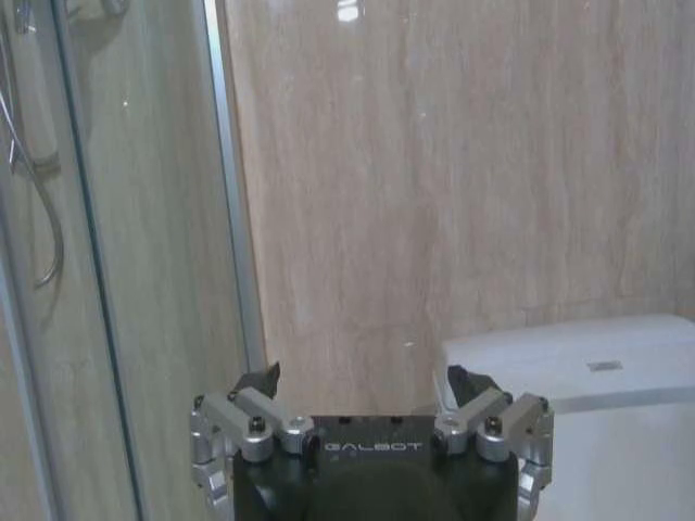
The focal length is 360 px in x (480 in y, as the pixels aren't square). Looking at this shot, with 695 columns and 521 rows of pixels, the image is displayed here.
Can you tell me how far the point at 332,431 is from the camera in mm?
143

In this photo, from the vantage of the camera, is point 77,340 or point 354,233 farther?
point 77,340

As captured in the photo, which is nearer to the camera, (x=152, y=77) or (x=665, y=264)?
(x=152, y=77)

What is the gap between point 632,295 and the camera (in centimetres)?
73.1

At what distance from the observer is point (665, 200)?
27.84 inches

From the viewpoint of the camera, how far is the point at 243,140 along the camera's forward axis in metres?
0.771

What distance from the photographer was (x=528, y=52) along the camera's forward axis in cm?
69.3

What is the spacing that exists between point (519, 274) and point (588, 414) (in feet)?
1.052

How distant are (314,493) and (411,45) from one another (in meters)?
0.728

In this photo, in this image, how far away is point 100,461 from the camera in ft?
2.756

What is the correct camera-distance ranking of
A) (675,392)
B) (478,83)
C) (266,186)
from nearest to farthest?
1. (675,392)
2. (478,83)
3. (266,186)

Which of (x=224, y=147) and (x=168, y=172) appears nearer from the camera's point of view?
(x=168, y=172)

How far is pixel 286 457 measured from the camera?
0.128 meters

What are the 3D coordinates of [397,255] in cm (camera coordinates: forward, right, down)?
(75.6, 9.7, -1.7)

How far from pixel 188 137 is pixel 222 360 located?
0.324m

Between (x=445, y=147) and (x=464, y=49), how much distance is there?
147 millimetres

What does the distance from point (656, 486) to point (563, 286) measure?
1.321ft

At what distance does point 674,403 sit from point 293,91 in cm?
73.8

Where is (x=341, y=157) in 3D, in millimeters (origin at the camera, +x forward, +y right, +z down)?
(747, -23, -172)

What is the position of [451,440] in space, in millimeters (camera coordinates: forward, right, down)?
(134, 37, 49)

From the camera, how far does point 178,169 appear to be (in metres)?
0.630

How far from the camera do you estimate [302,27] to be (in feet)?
2.439

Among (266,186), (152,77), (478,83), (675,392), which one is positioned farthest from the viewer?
(266,186)
